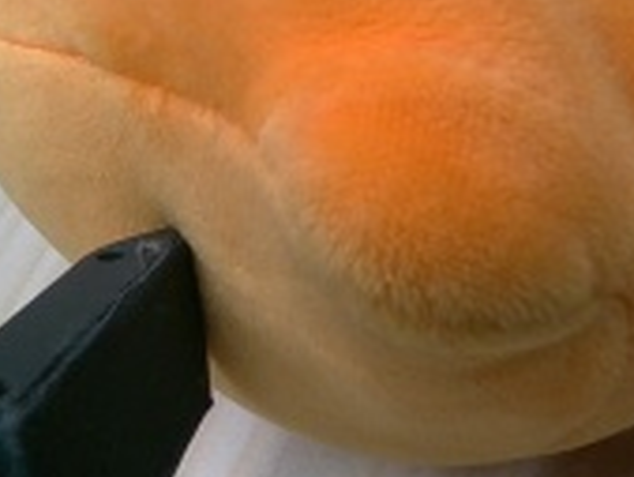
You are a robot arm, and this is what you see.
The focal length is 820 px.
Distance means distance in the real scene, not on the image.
The point at (x=504, y=204) to the point at (x=69, y=433), how far? Tell me briefly. approx 4.1 centimetres
Tell me the distance from the camera to the point at (x=380, y=13). Tell me briefly. Maybe 7.3 centimetres.
what depth is the point at (x=478, y=441) at
Tell me briefly. Roughly 8.5 centimetres from the viewpoint.
How far does the point at (x=69, y=433) lie from the point of view of this shot? Tell me briefly. I'd say 7.2 centimetres.
Under 3 centimetres from the camera, the point at (x=504, y=204)? (Y/N) N
